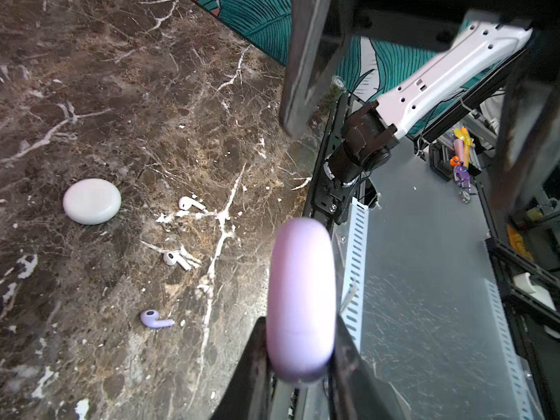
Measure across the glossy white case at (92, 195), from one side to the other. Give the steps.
Real size ≈ 4.9 cm
Edge pixels: (92, 178), (92, 225)
Size in the image = 225 − 178 = 47 px
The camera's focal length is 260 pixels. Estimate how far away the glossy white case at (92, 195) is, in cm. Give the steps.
Depth = focal length × real size / size in the image = 260 × 4.9 / 47 = 27.1 cm
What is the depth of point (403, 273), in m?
0.478
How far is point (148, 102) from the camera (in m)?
0.397
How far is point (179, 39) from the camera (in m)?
0.504
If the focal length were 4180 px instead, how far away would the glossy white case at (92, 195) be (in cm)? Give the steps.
Depth = focal length × real size / size in the image = 4180 × 4.9 / 47 = 435.8 cm
